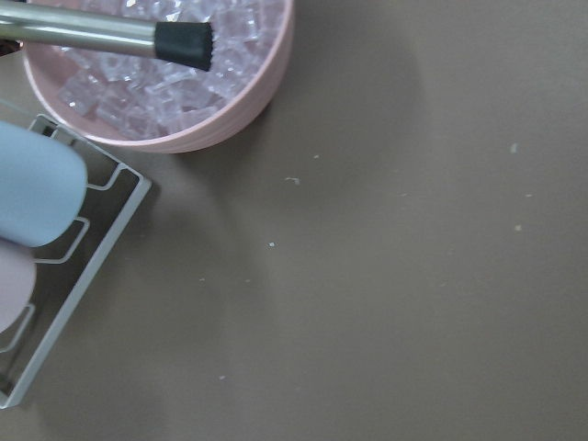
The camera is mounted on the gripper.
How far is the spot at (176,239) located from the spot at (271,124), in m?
0.125 metres
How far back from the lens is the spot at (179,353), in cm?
34.2 centimetres
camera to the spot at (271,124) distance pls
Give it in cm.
35.9 centimetres
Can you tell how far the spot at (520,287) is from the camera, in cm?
29.8 centimetres
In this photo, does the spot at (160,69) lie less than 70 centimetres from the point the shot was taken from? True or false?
true
